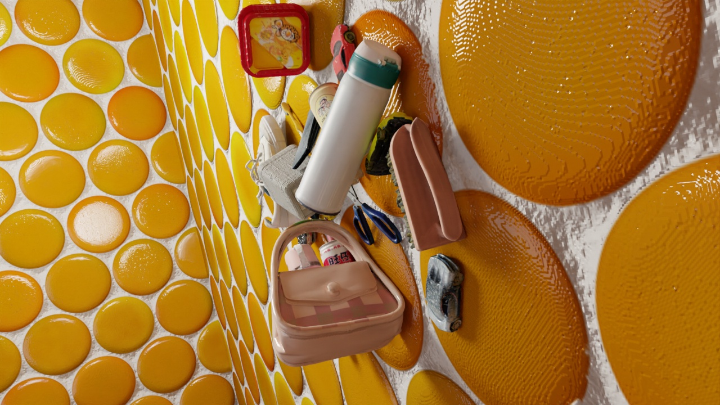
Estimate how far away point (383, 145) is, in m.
0.64
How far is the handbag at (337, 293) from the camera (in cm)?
79.5
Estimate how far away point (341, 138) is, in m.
0.63
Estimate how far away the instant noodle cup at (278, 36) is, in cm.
87.7
